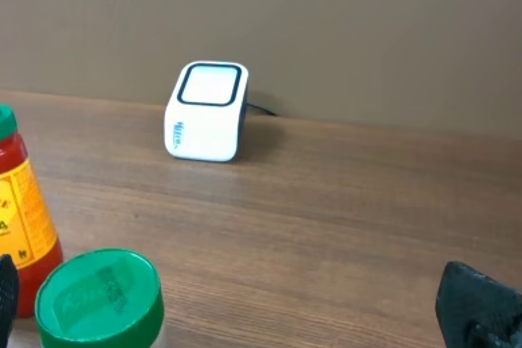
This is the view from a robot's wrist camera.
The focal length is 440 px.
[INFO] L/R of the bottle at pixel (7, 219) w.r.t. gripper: left
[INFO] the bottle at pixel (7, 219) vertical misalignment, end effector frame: 10.3 cm down
